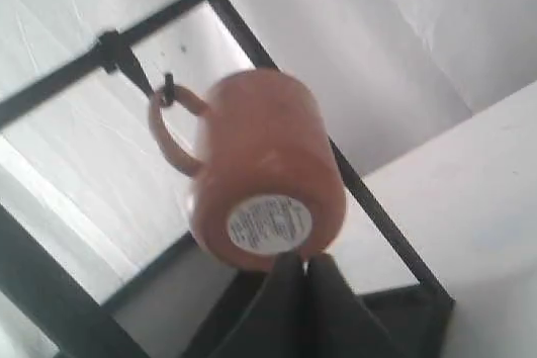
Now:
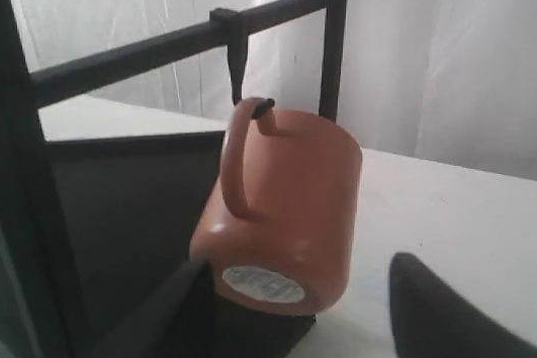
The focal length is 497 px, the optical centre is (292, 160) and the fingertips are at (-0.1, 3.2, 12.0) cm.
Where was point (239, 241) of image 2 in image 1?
[212, 190]
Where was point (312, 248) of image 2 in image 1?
[282, 155]
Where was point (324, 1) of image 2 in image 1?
out of view
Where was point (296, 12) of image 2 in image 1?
[171, 14]
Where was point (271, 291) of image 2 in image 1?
[286, 231]
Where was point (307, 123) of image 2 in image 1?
[226, 83]
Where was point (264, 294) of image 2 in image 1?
[287, 240]
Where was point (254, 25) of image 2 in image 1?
[132, 35]
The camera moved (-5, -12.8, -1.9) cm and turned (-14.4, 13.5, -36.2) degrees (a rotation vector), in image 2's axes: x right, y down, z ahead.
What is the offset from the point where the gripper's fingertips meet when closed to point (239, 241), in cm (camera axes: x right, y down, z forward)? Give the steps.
Same point in image 1: (212, 190)
Lens distortion: small
Without the rotation = (212, 190) rotated by (14.4, -13.5, 36.2) degrees = (126, -28)
Disparity in y = -28 - 241 = -269 px
Pixels from centre = -28 - 160 = -188 px
Depth = (focal length × move down - pixels from centre × move ahead) / disparity = (497 × (-12.8) - (-188) × (-1.9)) / (-269) = (-6361.6 - 357.2) / (-269) = -6718.8 / (-269) = 25.0 cm
Right of the camera = (x - centre x) × depth / focal length = (239 - 292) × 25.0 / 497 = -2.7 cm
Down from the camera = (y - centre y) × depth / focal length = (241 - 160) × 25.0 / 497 = 4.1 cm
Offset = (right, down, depth) - fingertips = (-2.7, 4.1, 25.0) - (-0.1, 3.2, 12.0) = (-2.6, 0.9, 13.0) cm
Between the fingers? no
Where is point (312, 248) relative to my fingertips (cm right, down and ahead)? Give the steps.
Same point in image 1: (282, 155)
Lens distortion: small
Without the rotation = (282, 155) rotated by (14.4, -13.5, 36.2) degrees = (213, -10)
Disparity in y = -10 - 248 = -258 px
Pixels from centre = -10 - 160 = -170 px
Depth = (focal length × move down - pixels from centre × move ahead) / disparity = (497 × (-12.8) - (-170) × (-1.9)) / (-258) = (-6361.6 - 323) / (-258) = -6684.6 / (-258) = 25.9 cm
Right of the camera = (x - centre x) × depth / focal length = (312 - 292) × 25.9 / 497 = 1.0 cm
Down from the camera = (y - centre y) × depth / focal length = (248 - 160) × 25.9 / 497 = 4.6 cm
Offset = (right, down, depth) - fingertips = (1.0, 4.6, 25.9) - (-0.1, 3.2, 12.0) = (1.1, 1.4, 13.9) cm
Between the fingers? no
